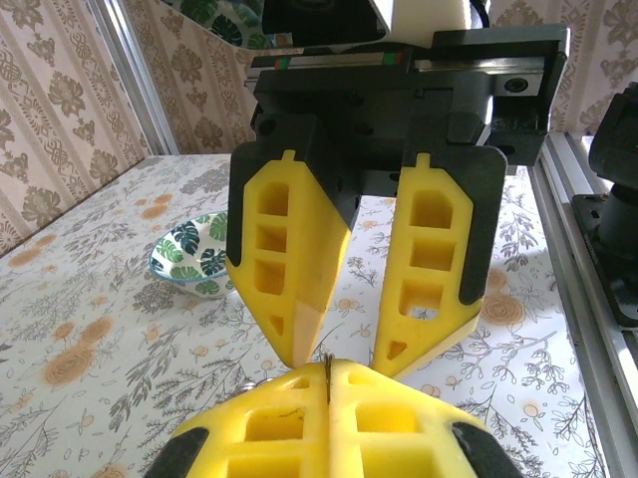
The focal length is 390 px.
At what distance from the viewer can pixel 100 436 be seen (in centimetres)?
29.7

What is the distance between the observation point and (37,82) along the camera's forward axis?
1.976 ft

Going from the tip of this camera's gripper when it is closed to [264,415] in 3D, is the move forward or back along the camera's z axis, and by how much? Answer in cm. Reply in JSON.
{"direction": "back", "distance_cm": 2.1}

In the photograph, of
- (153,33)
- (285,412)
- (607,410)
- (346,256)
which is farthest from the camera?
(153,33)

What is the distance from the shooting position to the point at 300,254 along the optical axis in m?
0.116

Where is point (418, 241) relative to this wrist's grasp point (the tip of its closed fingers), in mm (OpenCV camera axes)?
(23, -34, 9)

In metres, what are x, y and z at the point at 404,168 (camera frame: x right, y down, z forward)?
(0.022, -0.019, 0.104)

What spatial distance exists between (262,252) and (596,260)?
0.371 meters

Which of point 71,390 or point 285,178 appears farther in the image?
point 71,390

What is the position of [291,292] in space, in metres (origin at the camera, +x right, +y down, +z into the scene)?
(-0.009, 0.016, 0.115)

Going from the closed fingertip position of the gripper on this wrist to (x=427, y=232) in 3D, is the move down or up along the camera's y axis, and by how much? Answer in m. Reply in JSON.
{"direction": "up", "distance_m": 0.036}

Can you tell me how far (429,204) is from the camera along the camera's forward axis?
4.15 inches

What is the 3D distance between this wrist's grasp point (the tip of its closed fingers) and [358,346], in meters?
0.248

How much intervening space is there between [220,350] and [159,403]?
64mm

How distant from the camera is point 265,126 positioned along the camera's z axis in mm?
126

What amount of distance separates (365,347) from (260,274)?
0.232m

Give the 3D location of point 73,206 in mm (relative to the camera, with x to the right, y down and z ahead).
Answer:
(-432, -57, 667)

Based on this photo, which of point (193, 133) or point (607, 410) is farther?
point (193, 133)

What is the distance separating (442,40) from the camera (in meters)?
0.112

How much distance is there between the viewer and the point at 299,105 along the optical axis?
4.89 inches

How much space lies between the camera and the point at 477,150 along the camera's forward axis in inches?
3.86

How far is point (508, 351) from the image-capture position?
1.006ft

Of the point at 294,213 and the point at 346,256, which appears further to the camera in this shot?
the point at 346,256

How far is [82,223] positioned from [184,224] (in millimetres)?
272

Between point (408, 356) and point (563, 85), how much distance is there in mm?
632

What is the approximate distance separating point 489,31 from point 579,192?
17.65 inches

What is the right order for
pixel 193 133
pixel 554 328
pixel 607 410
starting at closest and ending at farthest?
pixel 607 410 → pixel 554 328 → pixel 193 133
